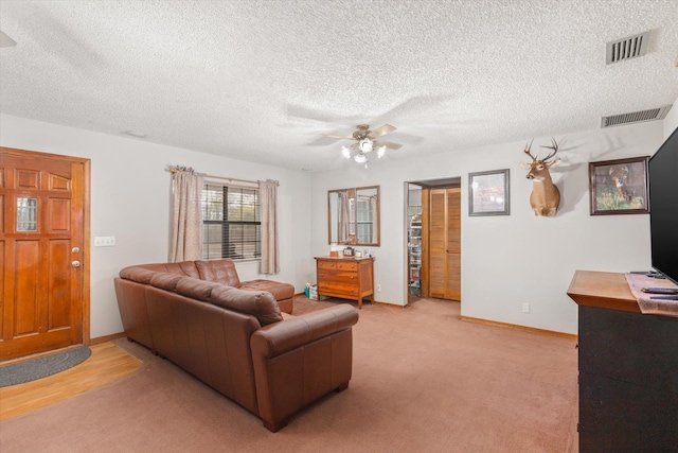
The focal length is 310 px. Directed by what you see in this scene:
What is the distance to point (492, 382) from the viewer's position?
8.84 feet

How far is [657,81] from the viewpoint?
7.93ft

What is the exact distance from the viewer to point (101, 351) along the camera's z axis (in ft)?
11.2

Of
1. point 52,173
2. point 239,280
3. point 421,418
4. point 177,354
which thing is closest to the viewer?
point 421,418

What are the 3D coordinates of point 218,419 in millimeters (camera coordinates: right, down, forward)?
(-848, 1360, 2176)

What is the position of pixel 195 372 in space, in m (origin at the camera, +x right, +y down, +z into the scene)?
(-1.24, 1.26, 2.65)

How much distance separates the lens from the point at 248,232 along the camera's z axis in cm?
541

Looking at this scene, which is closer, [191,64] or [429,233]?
[191,64]

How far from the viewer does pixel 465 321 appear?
14.6 feet

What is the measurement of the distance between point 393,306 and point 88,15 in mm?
4966

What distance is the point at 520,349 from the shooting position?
11.2 feet

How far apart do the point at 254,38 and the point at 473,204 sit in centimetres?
368

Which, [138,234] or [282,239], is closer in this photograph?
[138,234]

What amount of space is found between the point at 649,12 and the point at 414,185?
4.00m

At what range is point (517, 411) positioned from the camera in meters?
2.27

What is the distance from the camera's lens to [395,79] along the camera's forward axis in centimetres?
240

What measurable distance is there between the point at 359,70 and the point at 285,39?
0.60m

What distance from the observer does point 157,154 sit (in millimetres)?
4254

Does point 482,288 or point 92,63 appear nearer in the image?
point 92,63

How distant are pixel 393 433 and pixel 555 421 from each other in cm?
115

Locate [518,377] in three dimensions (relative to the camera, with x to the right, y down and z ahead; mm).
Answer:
(1623, 1360, 2787)

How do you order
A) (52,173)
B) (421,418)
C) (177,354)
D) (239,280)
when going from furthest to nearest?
(239,280)
(52,173)
(177,354)
(421,418)

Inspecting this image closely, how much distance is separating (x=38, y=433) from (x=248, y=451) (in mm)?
1462
